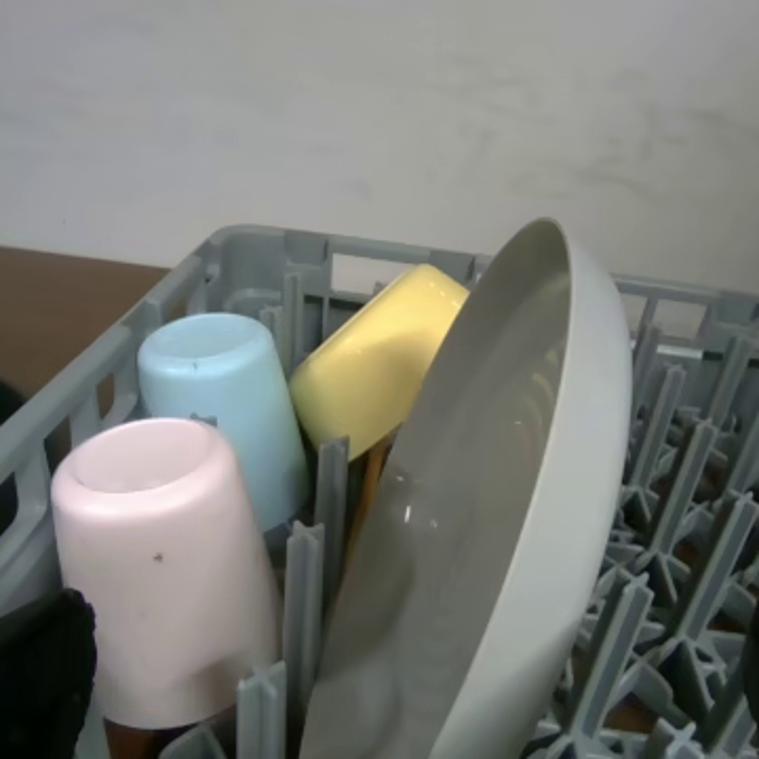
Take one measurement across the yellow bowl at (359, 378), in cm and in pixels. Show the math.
Real span ≈ 10.5 cm
Opposite edges: (309, 435), (460, 284)
Span in pixels = √((460 - 309)² + (435 - 284)²) = 214 px
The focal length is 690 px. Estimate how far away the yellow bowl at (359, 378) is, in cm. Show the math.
Depth = focal length × real span / span in pixels = 690 × 10.5 / 214 = 33.9 cm
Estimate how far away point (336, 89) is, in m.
0.556
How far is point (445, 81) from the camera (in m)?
0.547
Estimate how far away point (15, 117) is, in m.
0.581
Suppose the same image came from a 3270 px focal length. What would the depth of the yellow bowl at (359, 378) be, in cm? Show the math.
Depth = focal length × real span / span in pixels = 3270 × 10.5 / 214 = 160.4 cm
